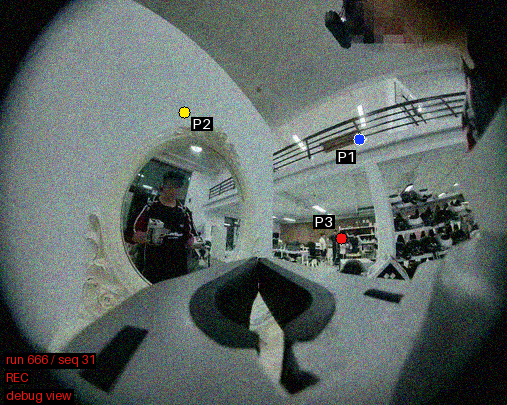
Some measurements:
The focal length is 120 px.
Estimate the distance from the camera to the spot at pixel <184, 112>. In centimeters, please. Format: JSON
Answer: {"answer_cm": 37}
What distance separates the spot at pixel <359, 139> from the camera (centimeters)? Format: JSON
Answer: {"answer_cm": 204}
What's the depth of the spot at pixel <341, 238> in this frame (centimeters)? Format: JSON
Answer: {"answer_cm": 518}
